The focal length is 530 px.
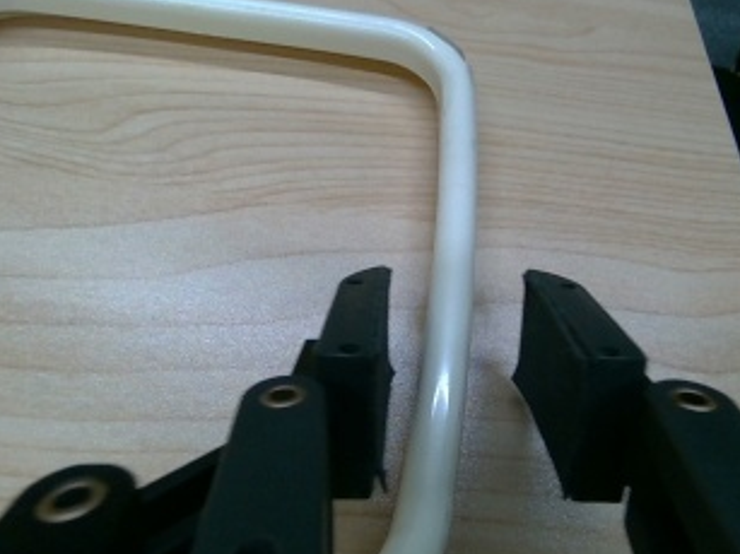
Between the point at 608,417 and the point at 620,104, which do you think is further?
the point at 620,104

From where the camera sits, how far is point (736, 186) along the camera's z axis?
0.467 ft

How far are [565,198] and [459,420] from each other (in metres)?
0.072

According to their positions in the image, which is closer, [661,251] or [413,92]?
[661,251]

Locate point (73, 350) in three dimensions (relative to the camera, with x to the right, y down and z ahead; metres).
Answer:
(-0.062, 0.015, 0.114)

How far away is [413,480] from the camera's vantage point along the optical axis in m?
0.093

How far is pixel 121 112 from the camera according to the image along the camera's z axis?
0.492 feet

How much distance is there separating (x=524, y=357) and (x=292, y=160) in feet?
0.264

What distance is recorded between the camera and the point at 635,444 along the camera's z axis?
67 mm

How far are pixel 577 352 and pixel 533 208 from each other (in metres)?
0.075

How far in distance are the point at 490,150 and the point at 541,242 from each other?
3.3 centimetres

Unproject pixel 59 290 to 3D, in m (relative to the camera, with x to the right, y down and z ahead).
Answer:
(-0.069, 0.003, 0.121)

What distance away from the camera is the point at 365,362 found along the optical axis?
69 mm

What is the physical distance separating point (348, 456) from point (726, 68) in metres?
1.517

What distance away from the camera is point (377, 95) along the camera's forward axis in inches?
6.17

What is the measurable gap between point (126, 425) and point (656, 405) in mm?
95

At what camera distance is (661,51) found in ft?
0.568

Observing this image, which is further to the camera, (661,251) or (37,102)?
(37,102)

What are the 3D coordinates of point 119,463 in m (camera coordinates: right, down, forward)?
(-0.047, 0.035, 0.102)

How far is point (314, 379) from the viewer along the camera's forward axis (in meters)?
0.071

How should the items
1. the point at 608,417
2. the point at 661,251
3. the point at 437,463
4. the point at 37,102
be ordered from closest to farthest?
the point at 608,417
the point at 437,463
the point at 661,251
the point at 37,102

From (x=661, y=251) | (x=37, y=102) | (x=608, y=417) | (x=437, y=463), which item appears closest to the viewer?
(x=608, y=417)

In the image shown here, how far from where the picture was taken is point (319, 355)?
6.9 cm
